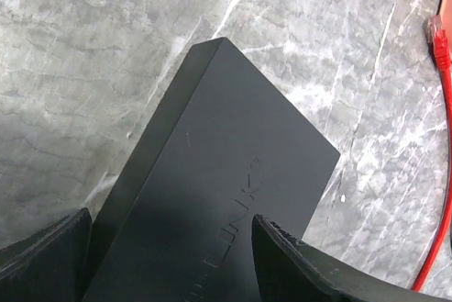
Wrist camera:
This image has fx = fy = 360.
Exercise: find the lateral displacement from the fingertips to the red connector @ (x=438, y=39).
Right 0.198 metres.
How far to go forward till I'm level with the red connector @ (x=438, y=39)?
Around 0.175 metres.
